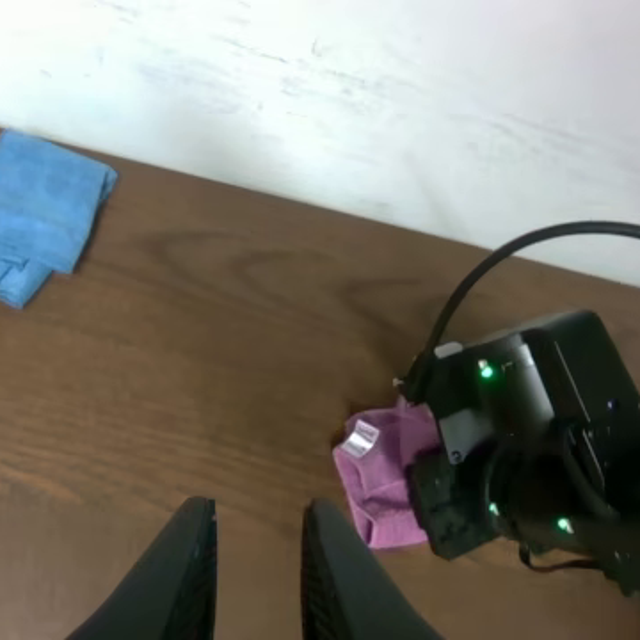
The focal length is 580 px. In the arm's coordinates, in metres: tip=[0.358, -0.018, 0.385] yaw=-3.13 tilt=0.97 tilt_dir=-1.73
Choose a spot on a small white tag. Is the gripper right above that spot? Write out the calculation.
Small white tag: at (360, 443)
Where the gripper would land: (125, 603)
Gap right in the picture ≈ 0.179 m
Gap up in the picture ≈ 0.125 m
Picture right, in the arm's axes = (cos(yaw), sin(yaw)) = (cos(-3.13), sin(-3.13)) = (-1.000, -0.012)
Picture up, in the arm's axes = (-sin(yaw), cos(yaw)) = (0.012, -1.000)
Move = gap right * picture right + gap up * picture up = 0.179 * (-1.000, -0.012) + 0.125 * (0.012, -1.000) = (-0.177, -0.127) m
Target = tip + move = (0.358, -0.018) + (-0.177, -0.127) = (0.181, -0.145) m
Distance to move = sqrt((-0.177)^2 + (-0.127)^2) = 0.218 m
Lined up (within 0.02 m)? 0.218 >= 0.02, so no
